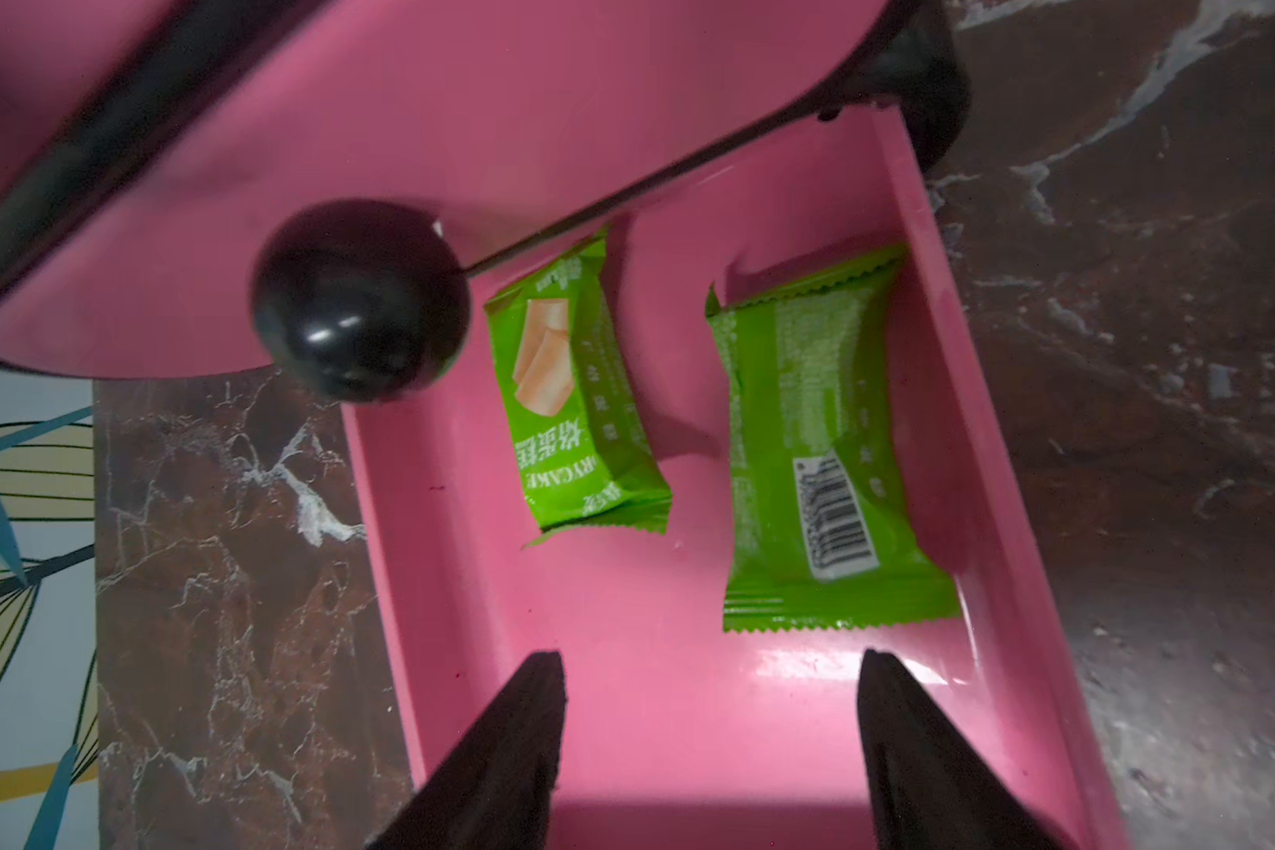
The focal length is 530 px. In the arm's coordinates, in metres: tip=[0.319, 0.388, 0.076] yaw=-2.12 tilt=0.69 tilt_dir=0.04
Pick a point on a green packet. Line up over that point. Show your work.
Green packet: pixel (827, 566)
Going straight down, the gripper lands at: (770, 620)
Offset right in the image ≈ 0.015 m
Offset up in the image ≈ 0.015 m
Image right, in the arm's axes = (cos(yaw), sin(yaw)) = (cos(-2.12), sin(-2.12)) = (-0.522, -0.853)
Image up, in the arm's axes = (-sin(yaw), cos(yaw)) = (0.853, -0.522)
Move = offset right × image right + offset up × image up = 0.015 × (-0.522, -0.853) + 0.015 × (0.853, -0.522) = (0.005, -0.021) m
New position = tip + move = (0.319, 0.388) + (0.005, -0.021) = (0.324, 0.367) m
Length of the move = √(0.005² + (-0.021)²) = 0.022 m
Lined up already (within 0.02 m)? 0.022 ≥ 0.02, so no
